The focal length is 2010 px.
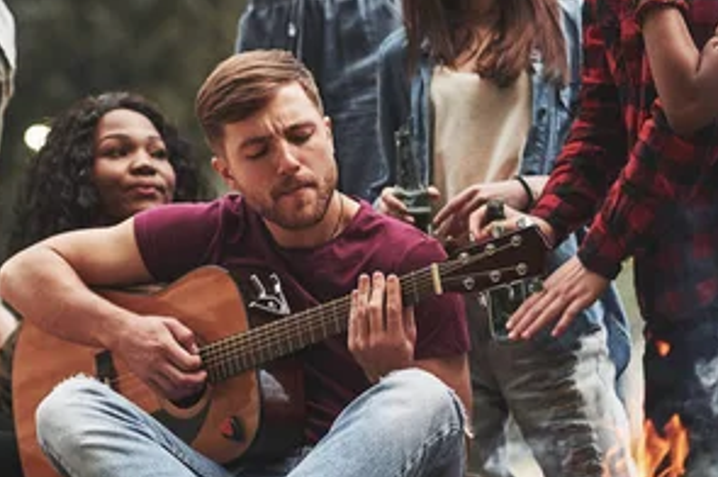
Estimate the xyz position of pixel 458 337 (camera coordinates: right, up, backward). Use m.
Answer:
(0.20, -0.19, -3.99)

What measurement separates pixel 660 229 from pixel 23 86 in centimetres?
2204

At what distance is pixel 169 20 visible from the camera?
86.9 feet

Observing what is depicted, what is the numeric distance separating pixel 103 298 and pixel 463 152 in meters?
0.91

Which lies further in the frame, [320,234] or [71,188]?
[71,188]

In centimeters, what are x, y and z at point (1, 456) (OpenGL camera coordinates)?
(-79, -48, -444)

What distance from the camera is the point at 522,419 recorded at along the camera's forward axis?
180 inches

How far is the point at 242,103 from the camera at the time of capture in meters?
4.12

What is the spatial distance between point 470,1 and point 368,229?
0.86 meters

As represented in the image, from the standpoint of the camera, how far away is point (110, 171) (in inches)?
199

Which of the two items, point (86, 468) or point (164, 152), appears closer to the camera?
point (86, 468)

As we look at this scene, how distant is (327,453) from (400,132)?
1149 millimetres

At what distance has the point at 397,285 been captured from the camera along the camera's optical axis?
3.87 m

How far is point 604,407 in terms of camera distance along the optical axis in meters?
4.53

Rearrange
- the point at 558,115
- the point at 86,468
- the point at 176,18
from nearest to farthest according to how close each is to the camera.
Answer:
the point at 86,468 < the point at 558,115 < the point at 176,18

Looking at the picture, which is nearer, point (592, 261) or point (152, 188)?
point (592, 261)

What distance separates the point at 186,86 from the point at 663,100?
23.1 metres

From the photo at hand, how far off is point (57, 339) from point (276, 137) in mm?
790

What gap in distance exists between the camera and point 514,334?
3967mm

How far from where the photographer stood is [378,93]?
191 inches

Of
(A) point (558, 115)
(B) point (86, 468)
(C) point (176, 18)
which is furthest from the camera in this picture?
(C) point (176, 18)

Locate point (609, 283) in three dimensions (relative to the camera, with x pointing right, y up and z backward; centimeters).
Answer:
(52, -9, -422)

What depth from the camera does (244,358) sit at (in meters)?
4.13
